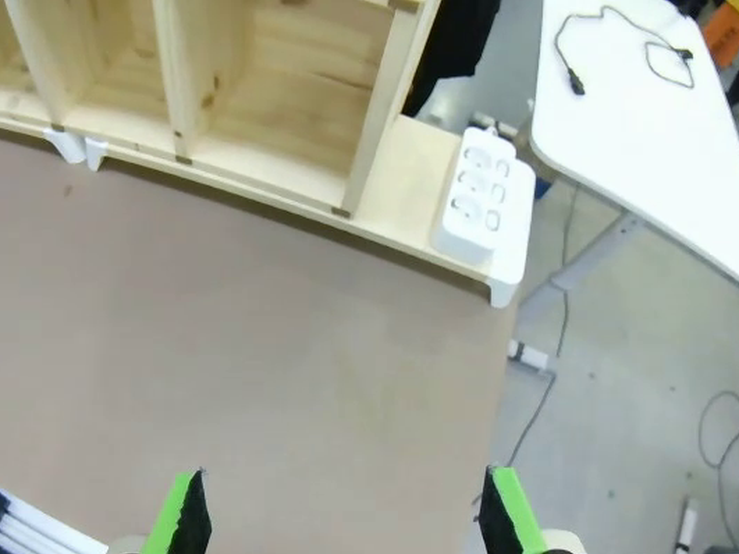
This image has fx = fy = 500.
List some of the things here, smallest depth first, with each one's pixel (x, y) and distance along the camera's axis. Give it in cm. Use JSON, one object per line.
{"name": "white power strip", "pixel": [483, 196], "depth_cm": 53.6}
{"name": "black cable", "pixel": [685, 56], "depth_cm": 98.2}

